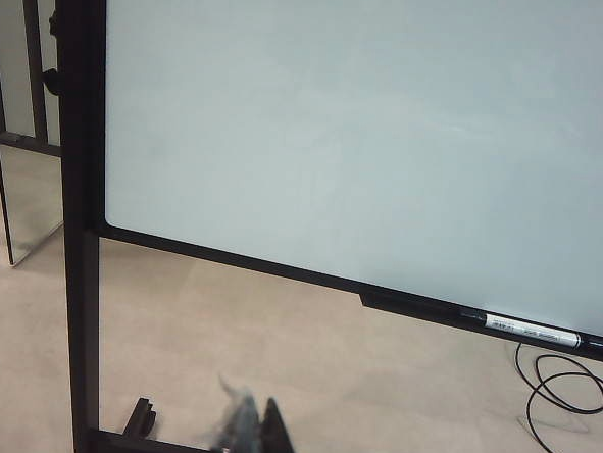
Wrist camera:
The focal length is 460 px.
more distant of pixel (269, 41) / pixel (42, 252)	pixel (42, 252)
est. distance pixel (42, 252) to pixel (138, 333)	0.49 m
range to pixel (535, 355)	1.56 m
camera depth of pixel (105, 350)	1.23 m
closer one (pixel (138, 333), pixel (34, 405))	pixel (34, 405)
distance from camera to pixel (285, 358)	1.33 m
